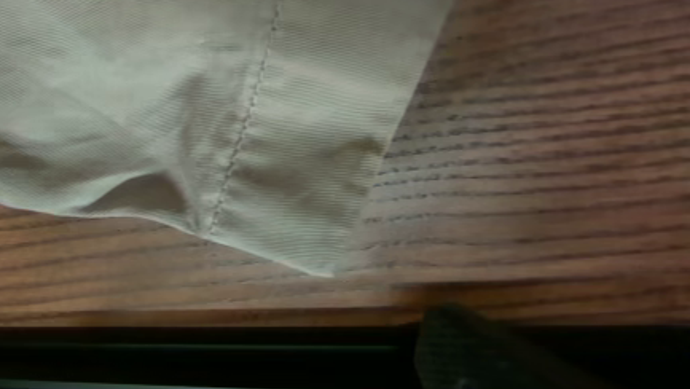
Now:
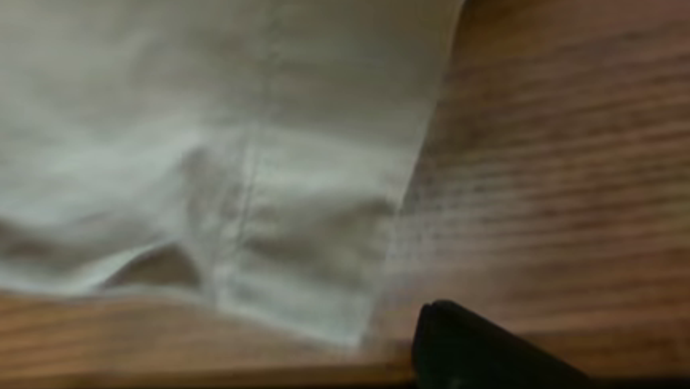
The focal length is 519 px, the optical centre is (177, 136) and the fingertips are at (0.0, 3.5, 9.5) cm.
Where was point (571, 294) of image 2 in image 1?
[578, 237]
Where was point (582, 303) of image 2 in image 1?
[588, 248]
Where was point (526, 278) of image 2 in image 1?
[536, 220]
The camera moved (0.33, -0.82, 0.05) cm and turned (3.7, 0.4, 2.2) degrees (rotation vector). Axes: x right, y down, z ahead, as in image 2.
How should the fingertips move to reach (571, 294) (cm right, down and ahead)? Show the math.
In image 1: (578, 237)
Lens distortion: small
With the camera's turn undone = (578, 237) rotated by (-3.7, -0.4, -2.2) degrees = (582, 256)
Disparity in y = 256 - 294 = -38 px
Pixels from centre = 256 - 136 = 120 px
Depth = (focal length * move down - pixels from centre * move ahead) / disparity = (519 * (-0.82) - 120 * 0.05) / (-38) = (-425.58 - 6) / (-38) = -431.58 / (-38) = 11.4 cm
Right of the camera = (x - centre x) * depth / focal length = (571 - 177) * 11.4 / 519 = 8.7 cm
Down from the camera = (y - centre y) * depth / focal length = (294 - 136) * 11.4 / 519 = 3.5 cm
Offset = (right, down, depth) - fingertips = (8.7, 3.5, 11.4) - (0.0, 3.5, 9.5) = (8.7, 0.0, 1.9) cm
Is that point where the fingertips would close? no
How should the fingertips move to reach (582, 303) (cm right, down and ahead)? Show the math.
In image 1: (588, 248)
Lens distortion: small
With the camera's turn undone = (588, 248) rotated by (-3.7, -0.4, -2.2) degrees = (593, 267)
Disparity in y = 267 - 303 = -36 px
Pixels from centre = 267 - 136 = 131 px
Depth = (focal length * move down - pixels from centre * move ahead) / disparity = (519 * (-0.82) - 131 * 0.05) / (-36) = (-425.58 - 6.55) / (-36) = -432.13 / (-36) = 12.0 cm
Right of the camera = (x - centre x) * depth / focal length = (582 - 177) * 12.0 / 519 = 9.4 cm
Down from the camera = (y - centre y) * depth / focal length = (303 - 136) * 12.0 / 519 = 3.9 cm
Offset = (right, down, depth) - fingertips = (9.4, 3.9, 12.0) - (0.0, 3.5, 9.5) = (9.4, 0.4, 2.5) cm
Is that point where the fingertips would close? no
